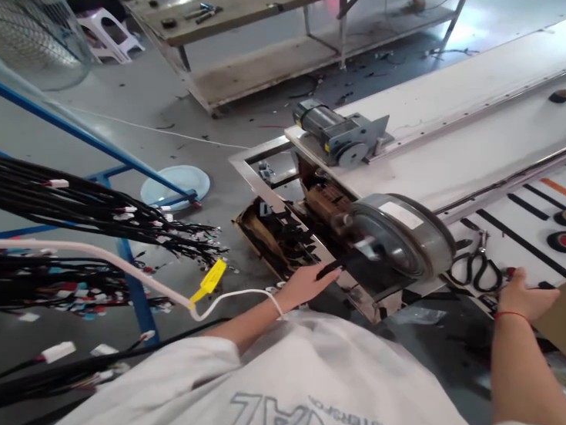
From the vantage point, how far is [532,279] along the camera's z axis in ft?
1.437

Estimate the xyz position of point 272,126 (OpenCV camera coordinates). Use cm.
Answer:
(-7.3, -90.2, 200.6)

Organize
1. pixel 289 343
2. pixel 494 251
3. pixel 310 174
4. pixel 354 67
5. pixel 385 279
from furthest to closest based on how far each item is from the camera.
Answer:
pixel 354 67 > pixel 385 279 > pixel 310 174 > pixel 494 251 > pixel 289 343

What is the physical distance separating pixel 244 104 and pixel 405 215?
215.8cm

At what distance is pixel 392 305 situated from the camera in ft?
1.544

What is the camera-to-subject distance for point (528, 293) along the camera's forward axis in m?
0.386

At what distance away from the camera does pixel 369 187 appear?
61.1cm

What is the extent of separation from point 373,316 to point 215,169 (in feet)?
5.561

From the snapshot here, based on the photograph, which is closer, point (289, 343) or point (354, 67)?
point (289, 343)

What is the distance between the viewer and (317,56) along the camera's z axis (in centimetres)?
202.0

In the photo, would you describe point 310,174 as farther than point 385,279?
No

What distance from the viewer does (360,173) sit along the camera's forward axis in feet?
2.083

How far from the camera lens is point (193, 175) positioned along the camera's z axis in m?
1.881

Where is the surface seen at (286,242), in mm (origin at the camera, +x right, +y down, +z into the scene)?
(18, 181, 1116)

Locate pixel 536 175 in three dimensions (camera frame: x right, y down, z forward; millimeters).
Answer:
(633, -124, 540)

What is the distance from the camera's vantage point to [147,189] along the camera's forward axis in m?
1.957

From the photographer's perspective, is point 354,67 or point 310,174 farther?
point 354,67

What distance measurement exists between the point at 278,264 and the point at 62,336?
5.532ft

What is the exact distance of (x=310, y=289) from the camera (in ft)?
1.380

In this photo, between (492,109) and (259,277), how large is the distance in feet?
4.429

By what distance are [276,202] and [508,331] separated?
0.565 meters

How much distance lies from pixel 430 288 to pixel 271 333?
0.352 metres

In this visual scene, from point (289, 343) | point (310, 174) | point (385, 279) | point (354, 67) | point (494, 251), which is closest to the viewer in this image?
point (289, 343)
